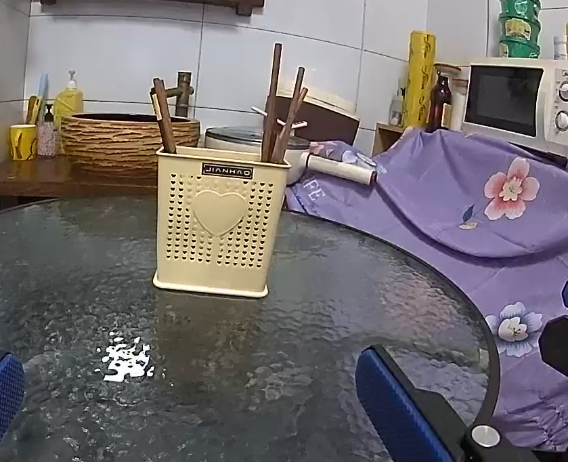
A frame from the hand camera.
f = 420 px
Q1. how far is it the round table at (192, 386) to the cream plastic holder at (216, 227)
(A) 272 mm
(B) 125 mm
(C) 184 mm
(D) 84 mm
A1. (C)

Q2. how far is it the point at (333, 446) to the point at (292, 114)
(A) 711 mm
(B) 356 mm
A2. (B)

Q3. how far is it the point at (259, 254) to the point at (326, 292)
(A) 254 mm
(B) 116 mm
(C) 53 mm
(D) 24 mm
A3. (B)

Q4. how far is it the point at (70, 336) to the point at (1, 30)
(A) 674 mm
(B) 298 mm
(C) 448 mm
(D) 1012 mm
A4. (D)

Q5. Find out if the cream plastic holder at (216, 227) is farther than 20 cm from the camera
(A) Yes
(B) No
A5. (A)

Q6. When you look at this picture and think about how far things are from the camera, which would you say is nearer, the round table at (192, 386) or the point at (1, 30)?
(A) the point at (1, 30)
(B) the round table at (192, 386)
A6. (B)

